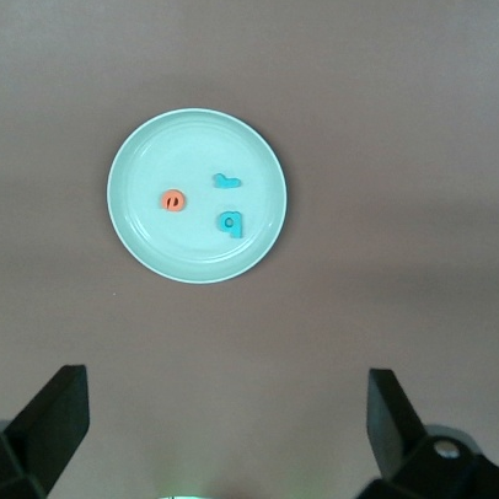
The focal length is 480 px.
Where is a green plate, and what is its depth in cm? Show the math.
Pixel: (189, 257)
Edge pixels: (107, 196), (286, 196)
Size in the image = 286 - 107 = 179 px
Actual size ~ 20.0 cm
Depth = focal length * actual size / size in the image = 480 * 20.0 / 179 = 53.6 cm
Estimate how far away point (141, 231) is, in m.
0.552
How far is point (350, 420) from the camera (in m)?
0.622
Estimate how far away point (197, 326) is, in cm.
59.2
